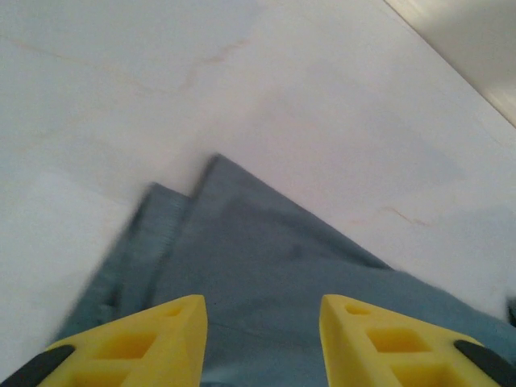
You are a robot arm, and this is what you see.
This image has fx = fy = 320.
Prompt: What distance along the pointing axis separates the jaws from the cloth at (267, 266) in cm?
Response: roughly 11.8 cm

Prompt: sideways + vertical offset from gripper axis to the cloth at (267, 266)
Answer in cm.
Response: right by 0.4 cm, then down by 7.8 cm

